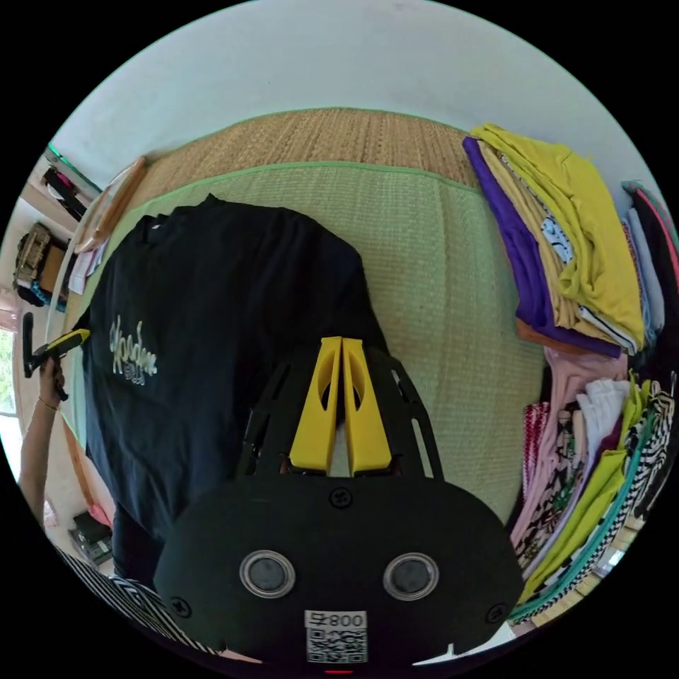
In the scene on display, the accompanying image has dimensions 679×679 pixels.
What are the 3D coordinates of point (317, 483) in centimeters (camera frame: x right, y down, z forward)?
(-0.7, 3.8, 4.7)

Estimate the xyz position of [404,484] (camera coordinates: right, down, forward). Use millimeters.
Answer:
(18, 39, 46)

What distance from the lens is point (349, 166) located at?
0.737ft

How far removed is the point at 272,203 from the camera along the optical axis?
0.731ft

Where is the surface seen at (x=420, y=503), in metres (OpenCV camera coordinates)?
(0.022, 0.043, 0.042)

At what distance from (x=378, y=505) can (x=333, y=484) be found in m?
0.014

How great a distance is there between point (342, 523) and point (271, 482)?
0.074ft

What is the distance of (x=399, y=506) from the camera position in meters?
0.041

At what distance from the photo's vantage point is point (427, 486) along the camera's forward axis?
4.5cm

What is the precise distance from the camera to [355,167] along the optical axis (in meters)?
0.224

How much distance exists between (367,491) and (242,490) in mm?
35

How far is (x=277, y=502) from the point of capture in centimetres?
4.2

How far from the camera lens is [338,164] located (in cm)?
22.7

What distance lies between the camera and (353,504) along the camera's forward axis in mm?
42

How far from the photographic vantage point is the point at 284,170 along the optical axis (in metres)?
0.230
